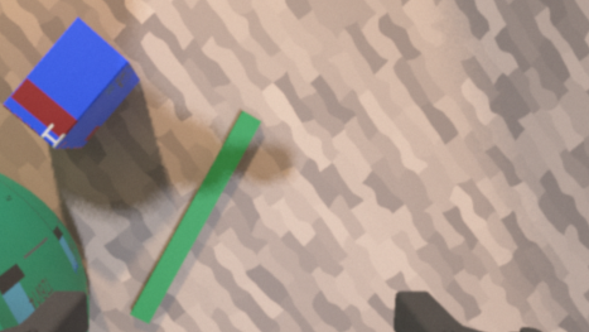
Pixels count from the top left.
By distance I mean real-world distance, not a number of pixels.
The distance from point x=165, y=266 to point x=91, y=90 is 4 inches.
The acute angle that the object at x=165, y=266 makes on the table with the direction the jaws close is 61°.
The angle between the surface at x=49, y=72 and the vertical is 90°.
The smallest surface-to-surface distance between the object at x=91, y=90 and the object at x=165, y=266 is 2 inches.
